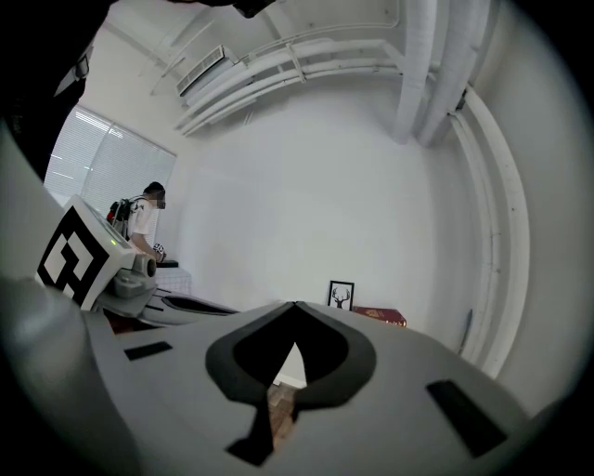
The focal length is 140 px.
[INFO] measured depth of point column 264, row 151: 1.26 meters
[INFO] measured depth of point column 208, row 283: 1.27 meters
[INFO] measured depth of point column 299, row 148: 1.11 meters
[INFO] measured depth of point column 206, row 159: 1.68 meters
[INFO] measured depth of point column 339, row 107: 1.04 meters
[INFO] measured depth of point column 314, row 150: 1.06 meters
